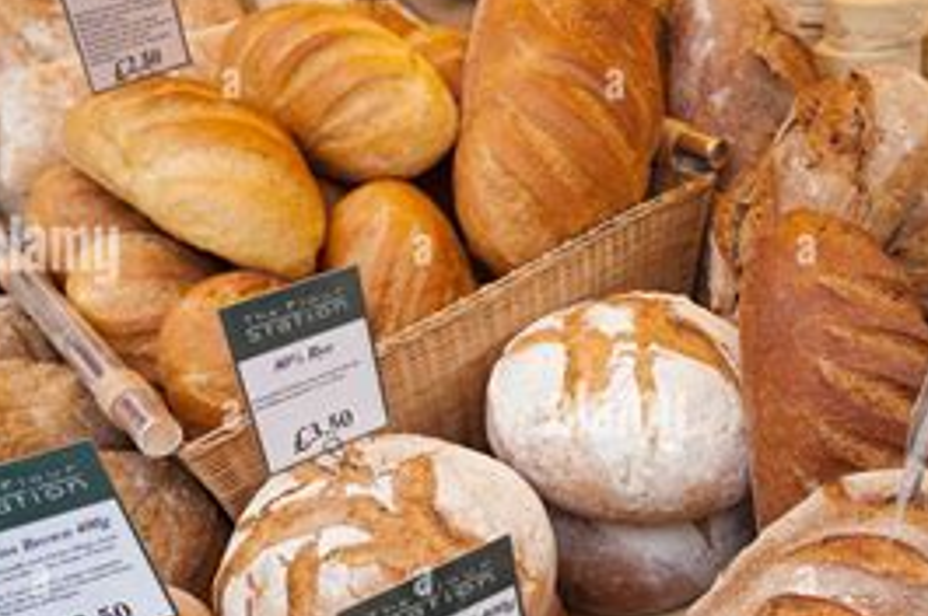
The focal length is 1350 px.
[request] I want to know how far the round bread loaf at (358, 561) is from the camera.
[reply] Looks like 86.7cm.
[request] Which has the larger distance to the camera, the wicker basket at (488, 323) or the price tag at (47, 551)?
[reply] The wicker basket, I'd say.
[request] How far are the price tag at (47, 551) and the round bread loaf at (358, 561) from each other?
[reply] approx 19.8cm
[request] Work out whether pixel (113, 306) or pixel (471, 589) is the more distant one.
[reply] That would be pixel (113, 306).
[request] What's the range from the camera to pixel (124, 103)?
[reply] I'd say 103.1cm.
